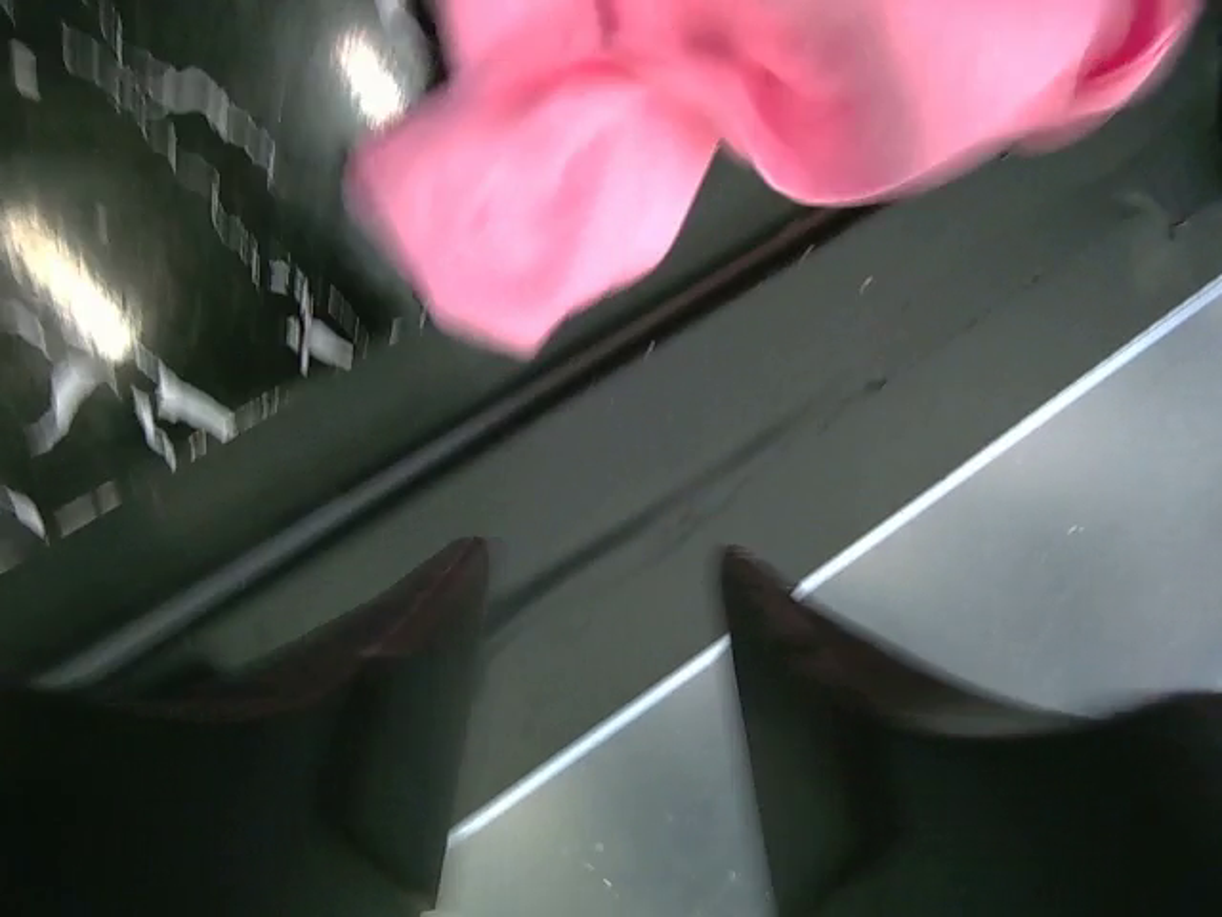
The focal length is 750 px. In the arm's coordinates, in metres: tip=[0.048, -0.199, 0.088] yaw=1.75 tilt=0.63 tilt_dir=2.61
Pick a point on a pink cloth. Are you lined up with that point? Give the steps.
Pink cloth: at (537, 186)
Going straight down, the gripper lands at: (487, 433)
Gap right in the picture ≈ 0.007 m
Gap up in the picture ≈ 0.068 m
Picture right, in the arm's axes = (cos(yaw), sin(yaw)) = (cos(1.75), sin(1.75)) = (-0.178, 0.984)
Picture up, in the arm's axes = (-sin(yaw), cos(yaw)) = (-0.984, -0.178)
Move = gap right × picture right + gap up × picture up = 0.007 × (-0.178, 0.984) + 0.068 × (-0.984, -0.178) = (-0.068, -0.005) m
Target = tip + move = (0.048, -0.199) + (-0.068, -0.005) = (-0.020, -0.204) m
Distance to move = √((-0.068)² + (-0.005)²) = 0.068 m
Lined up (within 0.02 m)? 0.068 ≥ 0.02, so no
